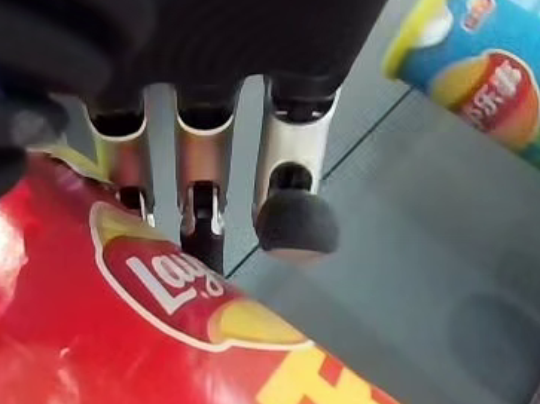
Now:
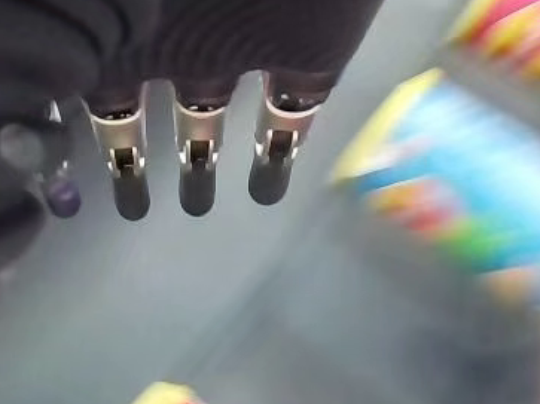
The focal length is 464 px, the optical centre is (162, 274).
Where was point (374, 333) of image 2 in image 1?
[414, 281]
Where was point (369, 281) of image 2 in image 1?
[410, 223]
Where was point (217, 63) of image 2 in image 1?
on the gripper
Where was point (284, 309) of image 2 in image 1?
hidden
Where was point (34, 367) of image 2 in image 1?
hidden
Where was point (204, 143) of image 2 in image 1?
on the gripper
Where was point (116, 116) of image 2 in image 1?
on the gripper
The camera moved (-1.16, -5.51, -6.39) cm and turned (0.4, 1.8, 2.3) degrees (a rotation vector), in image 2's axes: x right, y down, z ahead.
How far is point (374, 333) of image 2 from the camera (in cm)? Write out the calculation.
Match in image 1: (414, 281)
Lens distortion: small
Corrected for the turn = (414, 281) rotated by (-0.4, -1.8, -2.3) degrees = (396, 274)
Parallax in y = 274 - 333 = -59 px
Pixels from centre = 274 - 274 = 0 px
Depth = (focal length * move down - pixels from centre * move ahead) / parallax = (464 * (-5.51) - 0 * (-6.39)) / (-59) = (-2556.64 - 0) / (-59) = -2556.64 / (-59) = 43.3 cm
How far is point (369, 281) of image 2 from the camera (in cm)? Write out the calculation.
Match in image 1: (410, 223)
Lens distortion: small
Corrected for the turn = (410, 223) rotated by (-0.4, -1.8, -2.3) degrees = (389, 218)
Parallax in y = 218 - 281 = -63 px
Pixels from centre = 218 - 274 = -56 px
Depth = (focal length * move down - pixels from centre * move ahead) / parallax = (464 * (-5.51) - (-56) * (-6.39)) / (-63) = (-2556.64 - 357.84) / (-63) = -2914.48 / (-63) = 46.3 cm
